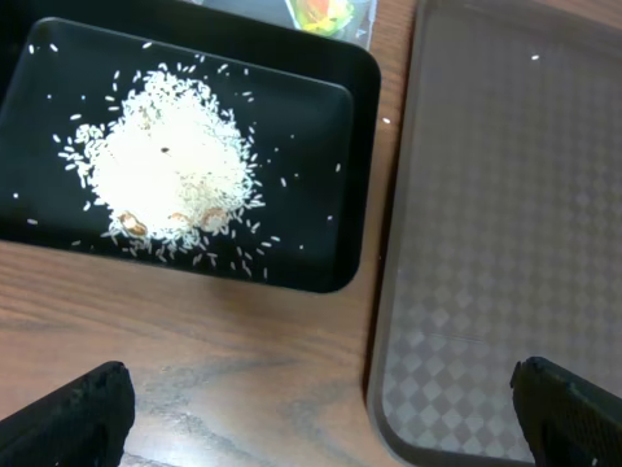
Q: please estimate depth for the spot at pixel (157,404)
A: approximately 27.6 cm
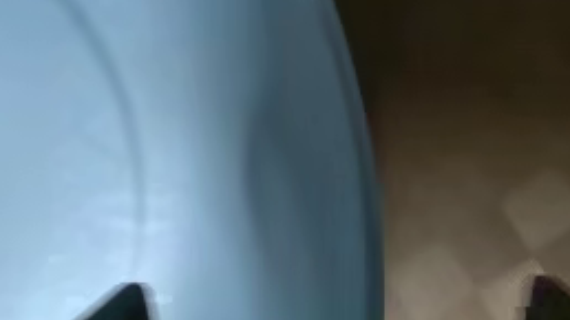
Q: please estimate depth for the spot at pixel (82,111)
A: approximately 13.4 cm
